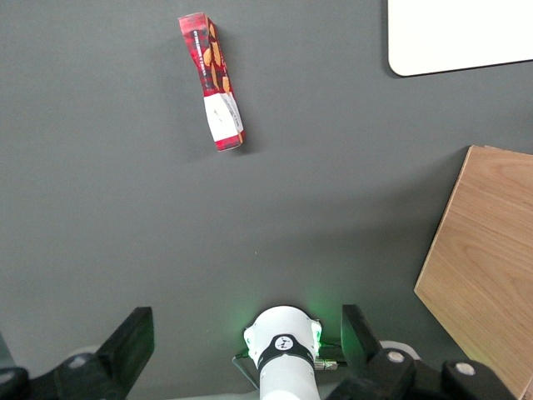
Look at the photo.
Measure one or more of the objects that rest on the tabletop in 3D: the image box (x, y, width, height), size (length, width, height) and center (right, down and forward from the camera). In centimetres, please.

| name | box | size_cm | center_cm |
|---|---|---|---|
| red snack packet | [178, 13, 67, 138] | [20.8, 5.1, 9.7] | [-8.6, -19.8, 56.3] |

